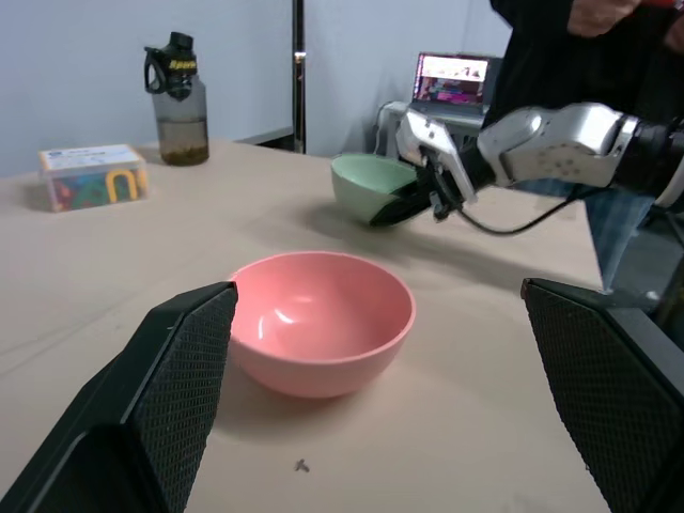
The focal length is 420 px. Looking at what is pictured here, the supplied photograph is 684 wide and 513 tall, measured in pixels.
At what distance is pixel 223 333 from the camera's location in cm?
9.3

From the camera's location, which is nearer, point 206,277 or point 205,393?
point 205,393

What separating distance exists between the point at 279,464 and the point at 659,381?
0.214 meters

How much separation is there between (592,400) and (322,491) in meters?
0.184

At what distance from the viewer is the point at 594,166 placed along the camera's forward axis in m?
0.363

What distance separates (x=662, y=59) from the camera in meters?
0.819

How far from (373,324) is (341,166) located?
29.6cm

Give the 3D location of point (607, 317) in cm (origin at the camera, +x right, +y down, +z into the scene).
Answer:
(4.6, 1.0, 7.2)

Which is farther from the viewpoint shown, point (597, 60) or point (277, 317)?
point (597, 60)

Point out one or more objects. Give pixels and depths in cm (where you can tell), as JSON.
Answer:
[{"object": "person", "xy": [578, 52], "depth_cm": 85.5}, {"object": "laptop", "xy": [455, 80]}, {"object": "green bowl", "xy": [357, 180]}]

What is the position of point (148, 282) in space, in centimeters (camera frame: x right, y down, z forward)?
(-18.1, 2.2, 38.9)

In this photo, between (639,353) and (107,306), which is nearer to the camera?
(639,353)

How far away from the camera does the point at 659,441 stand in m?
0.060

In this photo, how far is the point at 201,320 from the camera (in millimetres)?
80

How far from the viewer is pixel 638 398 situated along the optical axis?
0.064 meters

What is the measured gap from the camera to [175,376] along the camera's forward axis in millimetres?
68

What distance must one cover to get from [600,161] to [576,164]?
1.8cm

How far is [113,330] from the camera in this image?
0.328 meters
